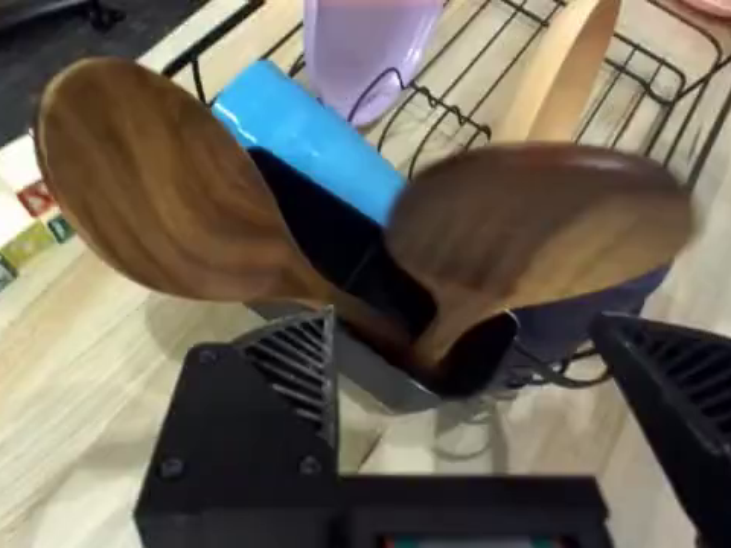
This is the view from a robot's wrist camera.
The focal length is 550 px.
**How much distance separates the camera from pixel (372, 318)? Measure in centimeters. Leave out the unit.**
26

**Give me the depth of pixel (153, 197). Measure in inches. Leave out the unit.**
7

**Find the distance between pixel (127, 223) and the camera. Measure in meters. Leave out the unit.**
0.16

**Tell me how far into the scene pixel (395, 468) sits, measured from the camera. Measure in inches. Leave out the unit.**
14

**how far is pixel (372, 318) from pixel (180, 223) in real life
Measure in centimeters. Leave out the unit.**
11

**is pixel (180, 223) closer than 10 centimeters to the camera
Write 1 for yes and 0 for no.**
0

